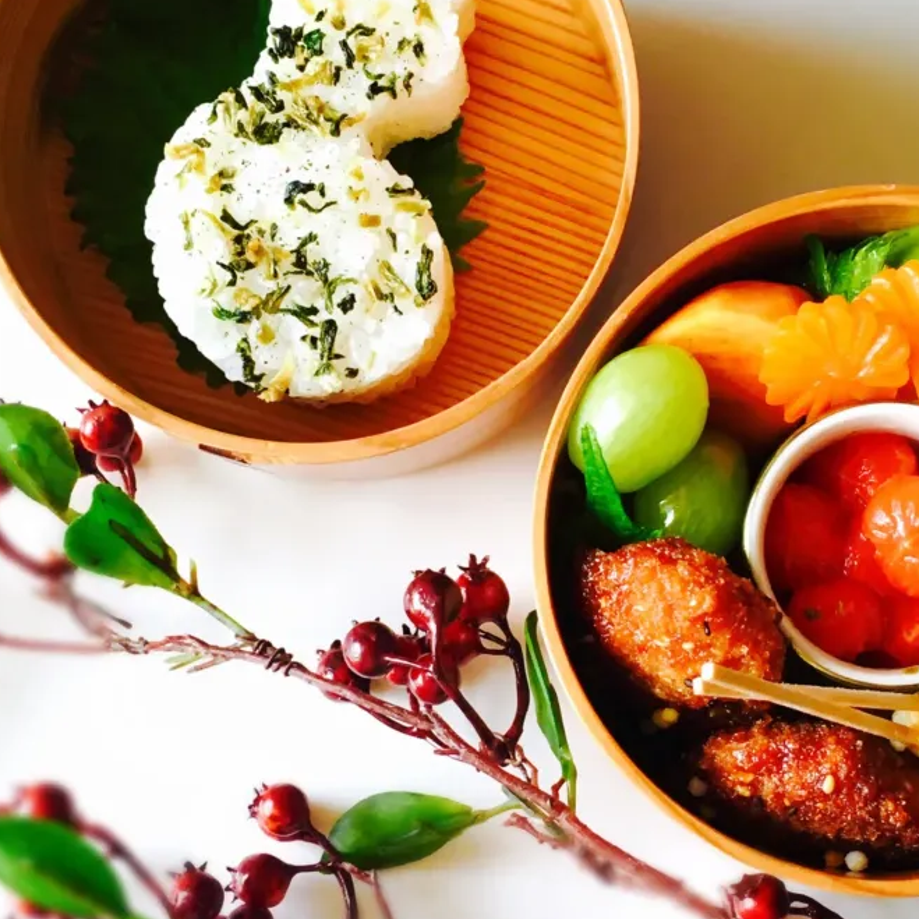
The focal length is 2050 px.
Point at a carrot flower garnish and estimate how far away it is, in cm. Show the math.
Position in the image: (833, 359)
Opposite edges: (759, 375), (905, 343)
Span in the image = sqrt((905 - 759)^2 + (375 - 343)^2) = 149 px
True span: about 2.7 cm
Depth = focal length * true span / span in the image = 2050 * 2.7 / 149 = 37.1 cm
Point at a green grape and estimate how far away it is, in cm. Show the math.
Position in the image: (642, 413)
Opposite edges: (579, 469), (689, 353)
Span in the image = sqrt((689 - 579)^2 + (469 - 353)^2) = 160 px
True span: about 2.8 cm
Depth = focal length * true span / span in the image = 2050 * 2.8 / 160 = 35.9 cm
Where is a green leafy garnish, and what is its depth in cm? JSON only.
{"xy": [175, 69], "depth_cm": 41.5}
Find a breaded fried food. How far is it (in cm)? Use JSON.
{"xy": [830, 784], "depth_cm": 35.9}
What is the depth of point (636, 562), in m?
0.360
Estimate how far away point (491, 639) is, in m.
0.398
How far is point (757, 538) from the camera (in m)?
0.368
